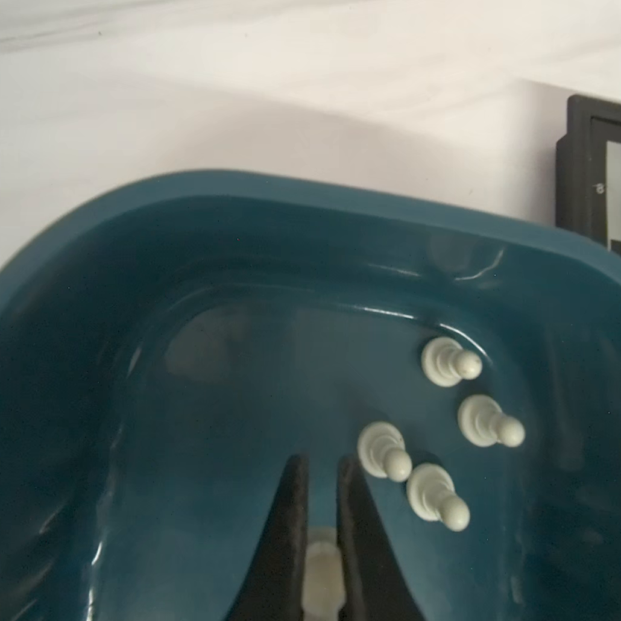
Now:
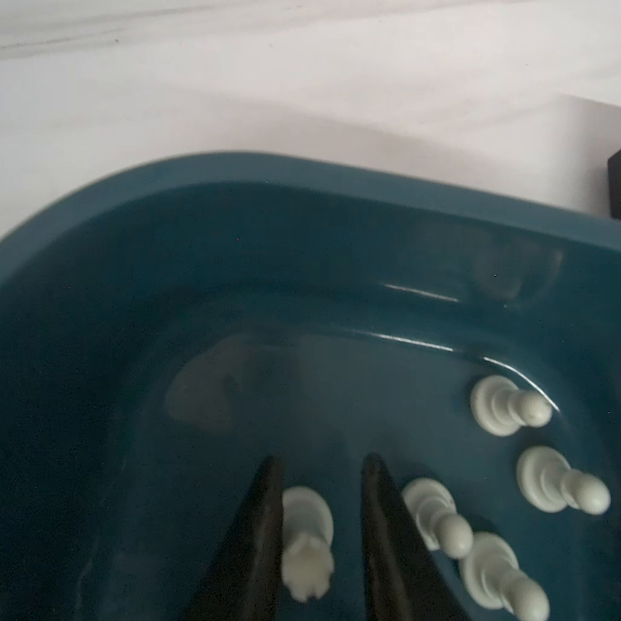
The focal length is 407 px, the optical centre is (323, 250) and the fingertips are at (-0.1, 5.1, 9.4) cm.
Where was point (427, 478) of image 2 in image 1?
[382, 421]
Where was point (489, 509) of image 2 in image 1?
[432, 444]
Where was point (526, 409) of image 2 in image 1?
[461, 366]
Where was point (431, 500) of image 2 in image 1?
[383, 437]
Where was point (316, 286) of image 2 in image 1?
[292, 265]
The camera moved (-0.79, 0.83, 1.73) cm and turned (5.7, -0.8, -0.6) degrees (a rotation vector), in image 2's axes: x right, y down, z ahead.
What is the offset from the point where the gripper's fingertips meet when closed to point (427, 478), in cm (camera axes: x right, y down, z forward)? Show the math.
Same point in image 1: (382, 421)
Lens distortion: small
Without the rotation = (382, 421) rotated by (-5.7, 0.8, 0.6) degrees = (389, 472)
Disparity in x = 389 - 427 = -38 px
Pixels from centre = 389 - 323 = 66 px
Depth = (focal length * move right - pixels from centre * move ahead) / disparity = (407 * (-0.79) - 66 * 1.73) / (-38) = (-321.53 - 114.18) / (-38) = -435.71 / (-38) = 11.5 cm
Right of the camera ~ 2.9 cm
Down from the camera ~ 6.0 cm
Offset = (right, down, depth) - fingertips = (2.9, 6.0, 11.5) - (-0.1, 5.1, 9.4) = (3.0, 0.9, 2.1) cm
Would closing now pinch that exact spot? maybe
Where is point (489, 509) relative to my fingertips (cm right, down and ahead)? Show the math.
Same point in image 1: (432, 444)
Lens distortion: small
Without the rotation = (432, 444) rotated by (-5.7, 0.8, 0.6) degrees = (442, 499)
Disparity in x = 442 - 489 = -47 px
Pixels from centre = 442 - 323 = 119 px
Depth = (focal length * move right - pixels from centre * move ahead) / disparity = (407 * (-0.79) - 119 * 1.73) / (-47) = (-321.53 - 205.87) / (-47) = -527.4 / (-47) = 11.2 cm
Right of the camera ~ 4.6 cm
Down from the camera ~ 6.7 cm
Offset = (right, down, depth) - fingertips = (4.6, 6.7, 11.2) - (-0.1, 5.1, 9.4) = (4.7, 1.6, 1.8) cm
Would closing now pinch that exact spot? no
